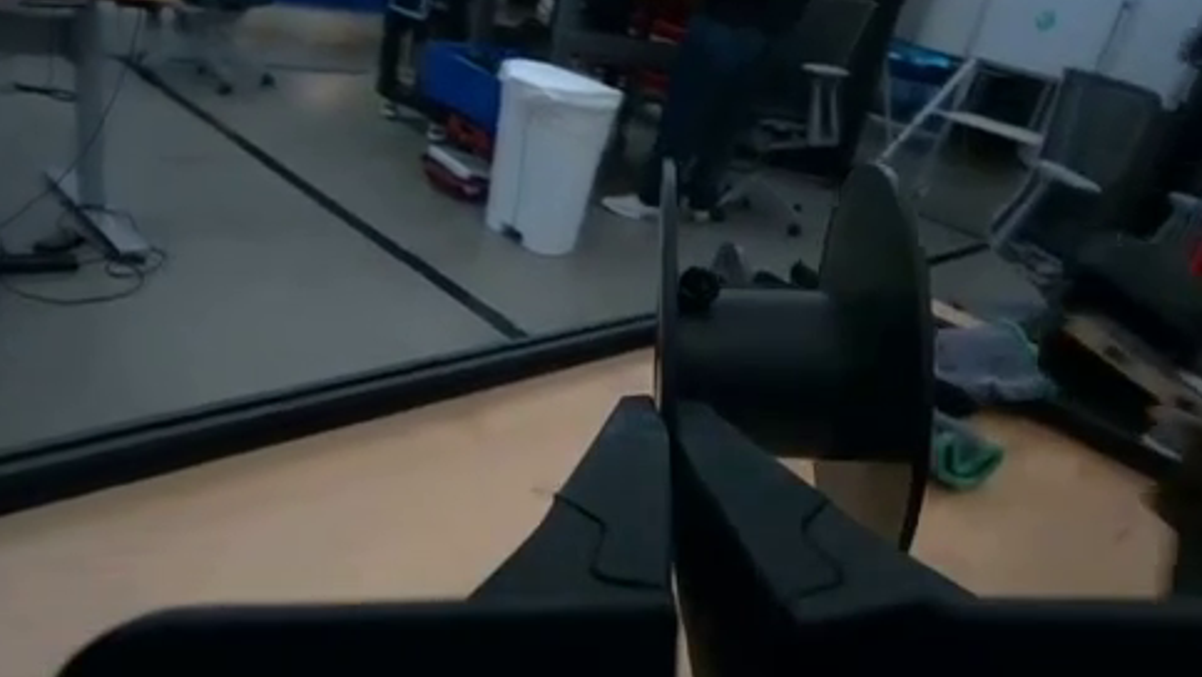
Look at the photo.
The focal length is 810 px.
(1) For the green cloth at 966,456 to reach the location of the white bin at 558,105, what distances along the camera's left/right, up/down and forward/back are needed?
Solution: left 37.2 centimeters, up 73.5 centimeters, forward 212.5 centimeters
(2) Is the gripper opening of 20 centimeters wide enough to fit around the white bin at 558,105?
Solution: nope
